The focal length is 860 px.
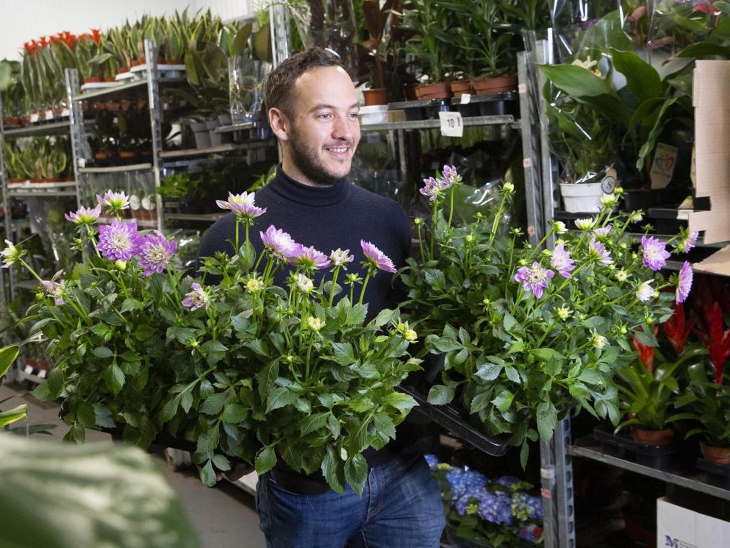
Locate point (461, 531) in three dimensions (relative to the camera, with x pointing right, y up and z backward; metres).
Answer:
(0.32, -0.85, -2.83)

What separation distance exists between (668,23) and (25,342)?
1765mm

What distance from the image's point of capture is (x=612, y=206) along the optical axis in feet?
5.27

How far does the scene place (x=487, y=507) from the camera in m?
2.79

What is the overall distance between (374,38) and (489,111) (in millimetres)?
670

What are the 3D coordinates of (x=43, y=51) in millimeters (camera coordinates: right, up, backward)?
(-2216, 1528, -5829)

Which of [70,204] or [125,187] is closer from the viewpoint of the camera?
[125,187]

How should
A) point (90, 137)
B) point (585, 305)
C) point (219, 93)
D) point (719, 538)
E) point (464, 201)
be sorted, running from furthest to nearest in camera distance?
point (90, 137)
point (219, 93)
point (464, 201)
point (719, 538)
point (585, 305)

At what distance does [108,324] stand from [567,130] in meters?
1.51

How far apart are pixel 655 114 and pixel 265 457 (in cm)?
145

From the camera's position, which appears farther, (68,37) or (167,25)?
(68,37)

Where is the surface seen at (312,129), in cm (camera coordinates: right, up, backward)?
(-12, 34, -201)

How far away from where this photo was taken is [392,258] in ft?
6.61

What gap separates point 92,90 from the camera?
17.6 feet

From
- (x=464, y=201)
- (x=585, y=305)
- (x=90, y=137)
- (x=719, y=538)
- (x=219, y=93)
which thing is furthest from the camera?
(x=90, y=137)

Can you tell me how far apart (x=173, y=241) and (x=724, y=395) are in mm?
1417

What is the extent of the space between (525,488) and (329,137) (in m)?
1.47

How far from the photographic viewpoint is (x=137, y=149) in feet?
16.5

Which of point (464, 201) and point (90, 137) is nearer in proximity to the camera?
point (464, 201)

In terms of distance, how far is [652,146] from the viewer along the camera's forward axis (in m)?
2.18

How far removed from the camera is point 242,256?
134cm

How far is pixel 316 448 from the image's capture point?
1.26 m

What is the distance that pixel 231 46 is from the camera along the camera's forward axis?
4490 mm
